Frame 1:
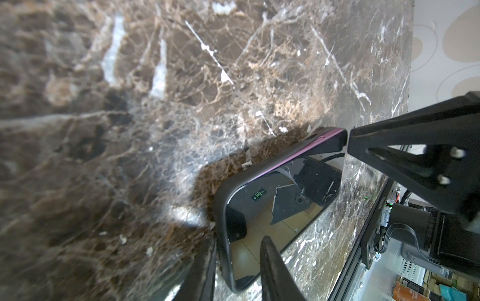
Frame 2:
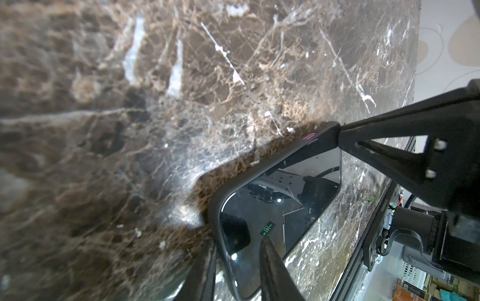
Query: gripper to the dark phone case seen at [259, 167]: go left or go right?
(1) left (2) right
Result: (2)
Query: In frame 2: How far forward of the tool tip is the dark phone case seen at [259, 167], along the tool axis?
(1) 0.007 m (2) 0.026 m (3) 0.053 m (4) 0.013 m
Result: (2)
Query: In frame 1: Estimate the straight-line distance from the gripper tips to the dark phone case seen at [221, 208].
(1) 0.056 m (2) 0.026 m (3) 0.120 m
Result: (2)
